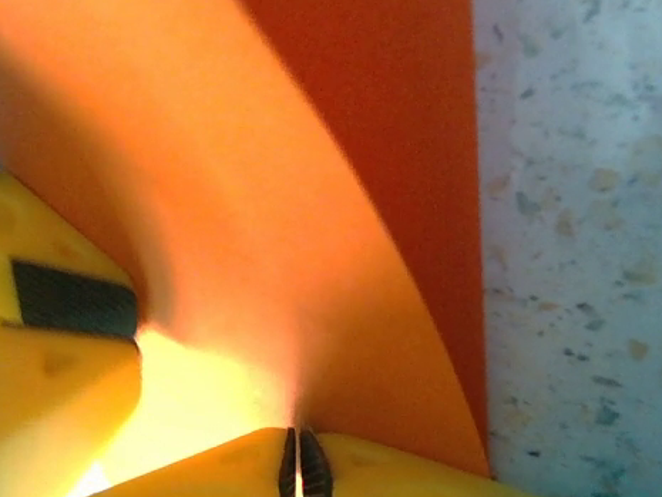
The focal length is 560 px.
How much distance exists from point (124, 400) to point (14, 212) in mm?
40

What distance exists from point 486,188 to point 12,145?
91mm

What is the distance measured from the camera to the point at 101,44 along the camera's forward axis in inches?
3.15

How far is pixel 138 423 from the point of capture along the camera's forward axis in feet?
0.396

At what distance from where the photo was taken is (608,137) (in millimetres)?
54

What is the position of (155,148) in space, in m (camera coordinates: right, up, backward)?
(-0.027, 0.015, -0.083)

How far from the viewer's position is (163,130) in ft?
0.264

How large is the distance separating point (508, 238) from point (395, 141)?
0.017 metres

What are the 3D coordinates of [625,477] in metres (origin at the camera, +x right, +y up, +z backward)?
(0.034, -0.026, -0.066)

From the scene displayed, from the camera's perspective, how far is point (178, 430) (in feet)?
0.370

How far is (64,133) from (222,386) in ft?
0.171

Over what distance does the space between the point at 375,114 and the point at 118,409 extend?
60 mm

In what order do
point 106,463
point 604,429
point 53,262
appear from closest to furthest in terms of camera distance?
point 604,429 < point 53,262 < point 106,463

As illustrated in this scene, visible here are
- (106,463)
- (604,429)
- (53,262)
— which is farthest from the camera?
(106,463)

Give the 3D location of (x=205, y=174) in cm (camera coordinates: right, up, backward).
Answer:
(-1.8, 1.1, -8.0)

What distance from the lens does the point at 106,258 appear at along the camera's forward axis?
10.0 cm

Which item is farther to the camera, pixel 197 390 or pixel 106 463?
pixel 106 463

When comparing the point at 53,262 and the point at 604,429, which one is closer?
the point at 604,429

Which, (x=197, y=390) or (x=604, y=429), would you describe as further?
(x=197, y=390)

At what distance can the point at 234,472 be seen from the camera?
72mm

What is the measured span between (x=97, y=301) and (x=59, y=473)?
3.0 cm

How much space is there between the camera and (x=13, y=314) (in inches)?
3.58

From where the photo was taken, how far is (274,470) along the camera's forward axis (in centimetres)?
7.2
